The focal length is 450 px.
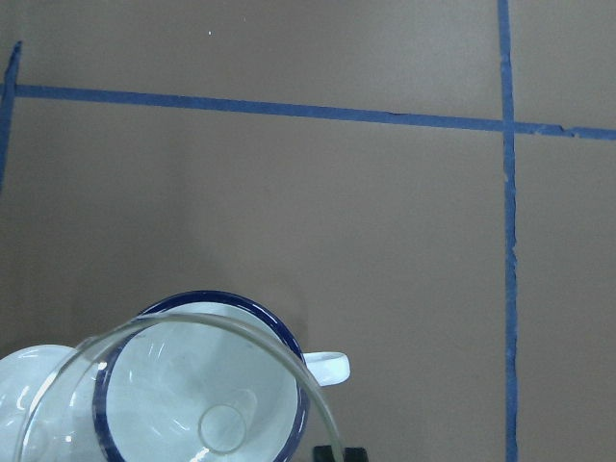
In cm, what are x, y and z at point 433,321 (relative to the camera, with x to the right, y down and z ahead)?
(9.8, 7.0, 34.9)

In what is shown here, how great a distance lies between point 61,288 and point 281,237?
0.17 metres

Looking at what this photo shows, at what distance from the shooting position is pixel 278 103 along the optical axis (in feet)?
1.18

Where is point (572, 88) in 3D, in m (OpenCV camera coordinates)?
(0.227, -0.125, 0.383)

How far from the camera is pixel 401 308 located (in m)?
0.35

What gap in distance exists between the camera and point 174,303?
24.1cm

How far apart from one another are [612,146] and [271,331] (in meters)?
0.33

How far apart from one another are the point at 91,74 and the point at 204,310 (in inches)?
8.97

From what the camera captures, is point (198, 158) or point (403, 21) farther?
point (403, 21)

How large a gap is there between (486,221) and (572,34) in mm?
188

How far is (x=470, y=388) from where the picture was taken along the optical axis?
34.4cm

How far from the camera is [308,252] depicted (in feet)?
1.14

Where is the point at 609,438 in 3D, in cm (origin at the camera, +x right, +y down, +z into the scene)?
(23.7, 16.1, 34.7)

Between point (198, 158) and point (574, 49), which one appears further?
point (574, 49)

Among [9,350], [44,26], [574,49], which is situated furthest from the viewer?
[574,49]

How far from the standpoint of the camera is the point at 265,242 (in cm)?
34.6

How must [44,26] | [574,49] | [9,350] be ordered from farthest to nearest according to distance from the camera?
[574,49] → [44,26] → [9,350]

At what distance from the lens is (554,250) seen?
363mm

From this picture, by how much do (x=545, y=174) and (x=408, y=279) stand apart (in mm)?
147

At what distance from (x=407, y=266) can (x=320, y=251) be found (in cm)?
7.0

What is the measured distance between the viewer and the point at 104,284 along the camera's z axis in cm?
33.2

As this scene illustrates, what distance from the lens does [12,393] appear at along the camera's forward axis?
305 mm

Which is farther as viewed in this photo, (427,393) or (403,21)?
(403,21)
